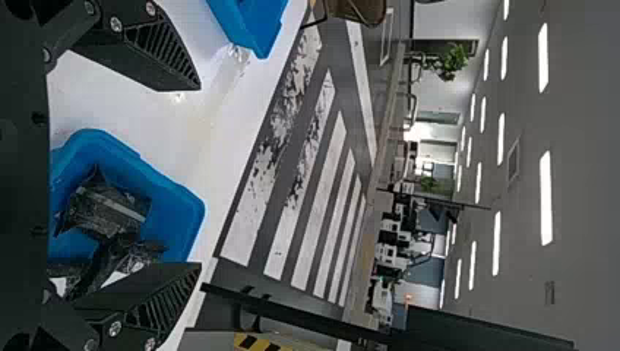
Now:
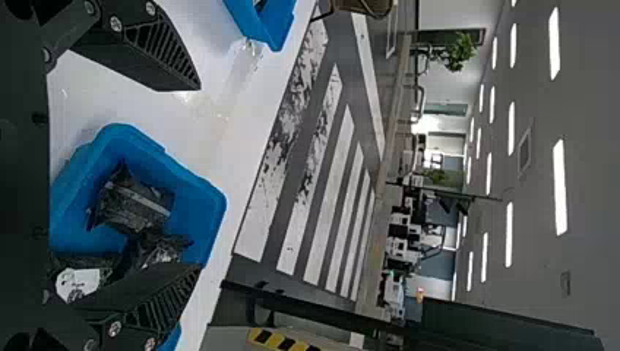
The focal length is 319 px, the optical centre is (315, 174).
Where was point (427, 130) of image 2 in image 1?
[419, 138]
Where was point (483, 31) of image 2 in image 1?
[475, 42]
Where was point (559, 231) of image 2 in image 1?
[544, 242]
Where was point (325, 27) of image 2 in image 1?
[319, 32]
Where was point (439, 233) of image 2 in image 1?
[428, 240]
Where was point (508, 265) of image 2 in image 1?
[495, 274]
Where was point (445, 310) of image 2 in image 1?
[429, 320]
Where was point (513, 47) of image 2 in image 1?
[504, 59]
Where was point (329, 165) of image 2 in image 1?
[320, 171]
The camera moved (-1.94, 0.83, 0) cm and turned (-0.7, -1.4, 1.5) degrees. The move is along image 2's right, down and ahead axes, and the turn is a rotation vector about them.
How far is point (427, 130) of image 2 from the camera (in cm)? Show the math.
In image 1: (419, 138)
Lens distortion: small
With the camera's turn undone = (419, 138) rotated by (0.7, 1.4, -1.5) degrees = (427, 131)
Parallax in y = 131 - 130 = 1 px, too small to triangulate
Estimated depth ≈ 1054.0 cm
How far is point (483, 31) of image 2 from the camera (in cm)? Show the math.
In image 1: (475, 42)
Lens distortion: small
With the camera's turn undone = (475, 42) rotated by (0.7, 1.4, -1.5) degrees = (482, 31)
Parallax in x = 482 - 483 = -1 px, too small to triangulate
Estimated depth ≈ 915.7 cm
